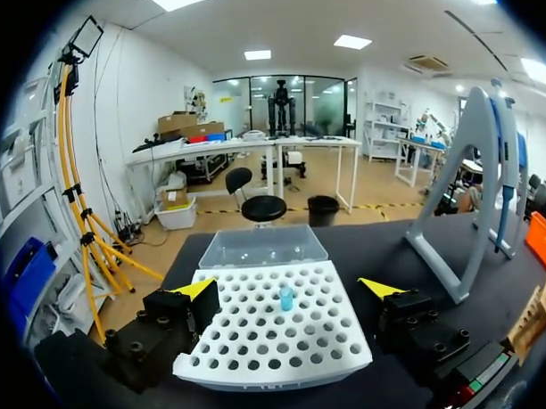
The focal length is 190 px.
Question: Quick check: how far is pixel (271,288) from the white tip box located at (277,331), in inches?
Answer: 1.6 in.

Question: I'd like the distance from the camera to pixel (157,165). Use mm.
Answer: 2363 mm.

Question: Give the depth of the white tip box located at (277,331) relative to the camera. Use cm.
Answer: 10.5 cm.

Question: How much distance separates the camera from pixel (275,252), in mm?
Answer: 247 mm.

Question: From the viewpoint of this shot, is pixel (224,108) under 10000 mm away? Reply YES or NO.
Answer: YES.

